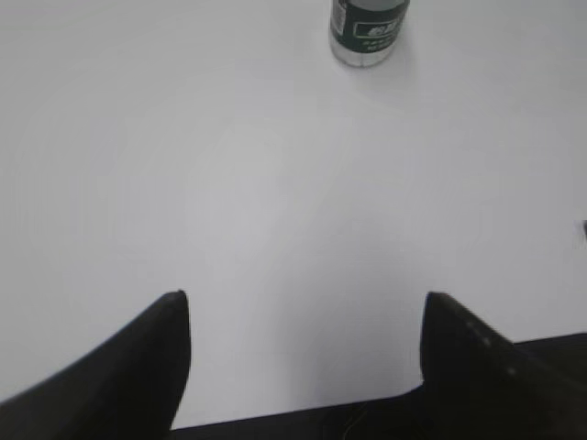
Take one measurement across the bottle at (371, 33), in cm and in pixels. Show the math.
Real span ≈ 5.5 cm
Edges: (329, 33), (398, 33)
Span in pixels = 398 − 329 = 69 px
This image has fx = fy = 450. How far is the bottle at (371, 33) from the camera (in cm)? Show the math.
Depth = focal length × real span / span in pixels = 450 × 5.5 / 69 = 35.9 cm
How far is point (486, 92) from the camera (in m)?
0.38
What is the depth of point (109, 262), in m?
0.35
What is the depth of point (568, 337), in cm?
33.4
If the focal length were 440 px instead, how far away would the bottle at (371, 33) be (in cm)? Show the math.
Depth = focal length × real span / span in pixels = 440 × 5.5 / 69 = 35.1 cm
